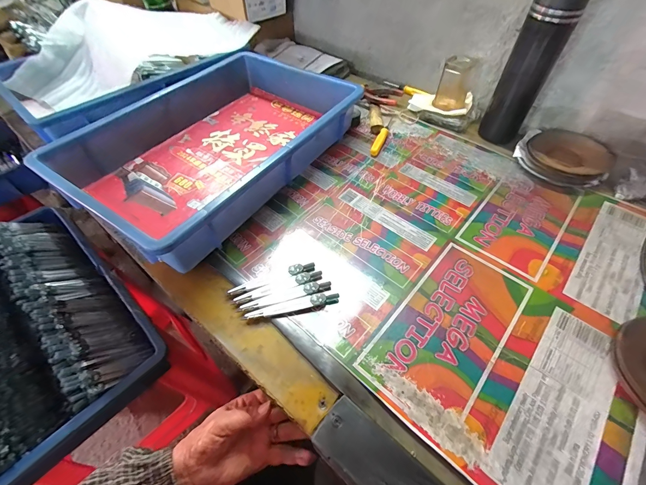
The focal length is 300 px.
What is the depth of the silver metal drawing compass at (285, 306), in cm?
34.9
